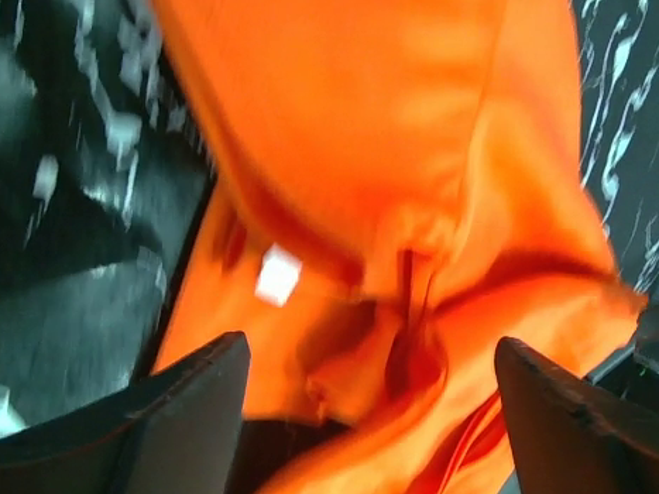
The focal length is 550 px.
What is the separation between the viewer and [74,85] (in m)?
0.134

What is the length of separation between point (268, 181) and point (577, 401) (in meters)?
0.097

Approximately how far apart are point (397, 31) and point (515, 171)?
0.085 meters

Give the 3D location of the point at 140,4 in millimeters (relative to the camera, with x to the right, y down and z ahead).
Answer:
(-44, -56, 135)

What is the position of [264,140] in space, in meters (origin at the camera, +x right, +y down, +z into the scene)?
(-0.017, -0.028, 0.150)

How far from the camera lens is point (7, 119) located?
0.423 feet

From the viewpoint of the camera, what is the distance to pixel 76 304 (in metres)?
0.156

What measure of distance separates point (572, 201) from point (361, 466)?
156 millimetres

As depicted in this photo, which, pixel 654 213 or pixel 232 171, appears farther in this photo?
pixel 654 213

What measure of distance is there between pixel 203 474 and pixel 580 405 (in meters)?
0.077

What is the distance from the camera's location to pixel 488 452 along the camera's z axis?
34.3 centimetres

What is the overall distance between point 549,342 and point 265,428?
15.3 cm

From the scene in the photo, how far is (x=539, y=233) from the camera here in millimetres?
250

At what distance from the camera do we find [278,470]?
24.2cm

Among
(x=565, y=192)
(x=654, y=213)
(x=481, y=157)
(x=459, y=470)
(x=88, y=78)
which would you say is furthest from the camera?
(x=654, y=213)

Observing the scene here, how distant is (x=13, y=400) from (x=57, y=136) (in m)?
0.075

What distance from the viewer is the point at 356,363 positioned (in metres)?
0.207

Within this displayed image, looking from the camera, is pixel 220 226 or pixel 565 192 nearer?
pixel 220 226

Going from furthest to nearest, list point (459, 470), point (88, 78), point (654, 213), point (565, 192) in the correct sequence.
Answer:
point (654, 213) → point (459, 470) → point (565, 192) → point (88, 78)

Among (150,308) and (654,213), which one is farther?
(654,213)

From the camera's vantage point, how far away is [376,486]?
0.277m

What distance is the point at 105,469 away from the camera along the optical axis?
7.5 centimetres

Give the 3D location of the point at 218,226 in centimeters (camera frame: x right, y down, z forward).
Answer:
(-3.2, -0.6, 16.6)
